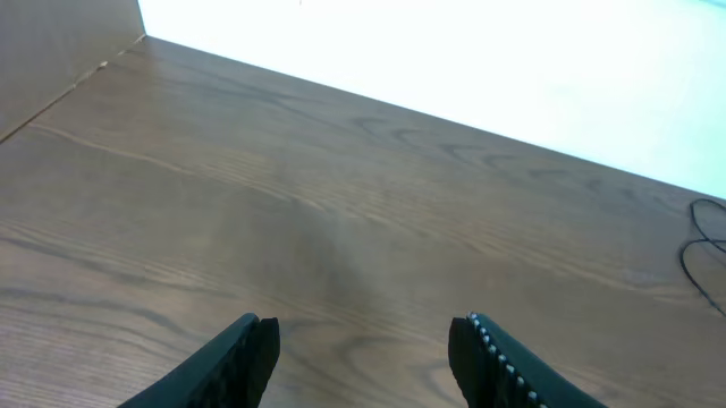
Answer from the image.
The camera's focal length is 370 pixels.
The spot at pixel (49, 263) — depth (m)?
The spot at pixel (49, 263) sits 0.475 meters from the camera.
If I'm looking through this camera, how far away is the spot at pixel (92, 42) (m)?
In camera coordinates, the spot at pixel (92, 42) has a depth of 0.699 meters.
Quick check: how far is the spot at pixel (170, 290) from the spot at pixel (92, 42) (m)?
A string stretched from the spot at pixel (170, 290) to the spot at pixel (92, 42) would measure 0.546 meters.
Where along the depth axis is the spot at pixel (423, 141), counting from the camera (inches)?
Seen from the camera, the spot at pixel (423, 141) lies at a depth of 31.1 inches.
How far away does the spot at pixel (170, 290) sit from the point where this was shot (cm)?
In this image, the depth of the spot at pixel (170, 290) is roughly 48.4 centimeters.
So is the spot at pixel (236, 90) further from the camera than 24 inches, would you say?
Yes
